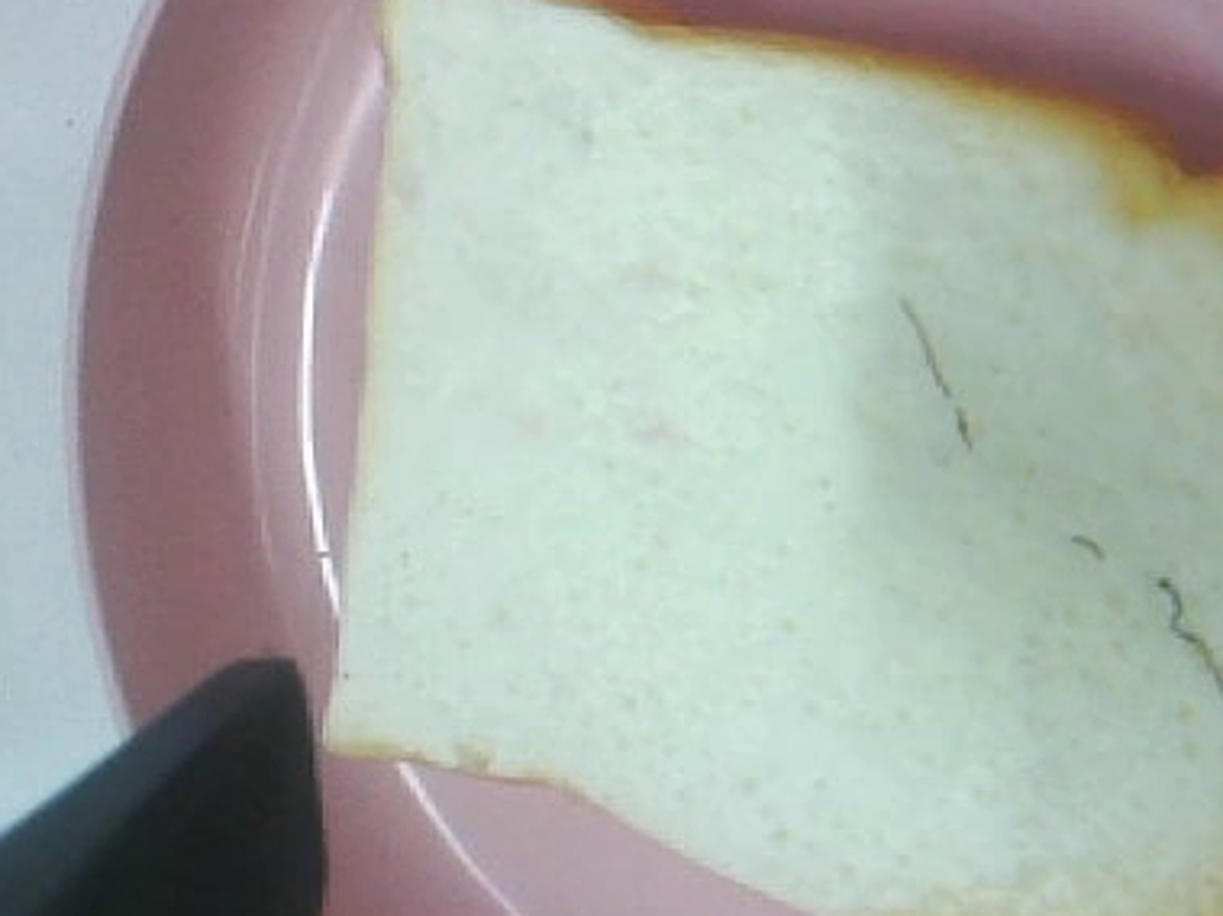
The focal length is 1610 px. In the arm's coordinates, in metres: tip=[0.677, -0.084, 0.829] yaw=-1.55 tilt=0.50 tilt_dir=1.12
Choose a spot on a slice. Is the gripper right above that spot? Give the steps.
Slice: pixel (889, 478)
Spot straight below the gripper: (1049, 551)
Offset right in the image ≈ -0.019 m
Offset up in the image ≈ 0.005 m
Image right, in the arm's axes = (cos(yaw), sin(yaw)) = (cos(-1.55), sin(-1.55)) = (0.021, -1.000)
Image up, in the arm's axes = (-sin(yaw), cos(yaw)) = (1.000, 0.021)
Move = offset right * image right + offset up * image up = -0.019 * (0.021, -1.000) + 0.005 * (1.000, 0.021) = (0.005, 0.019) m
Target = tip + move = (0.677, -0.084) + (0.005, 0.019) = (0.682, -0.065) m
Distance to move = sqrt(0.005^2 + 0.019^2) = 0.01965 m
Lined up (within 0.02 m)? 0.01965 < 0.02, so yes
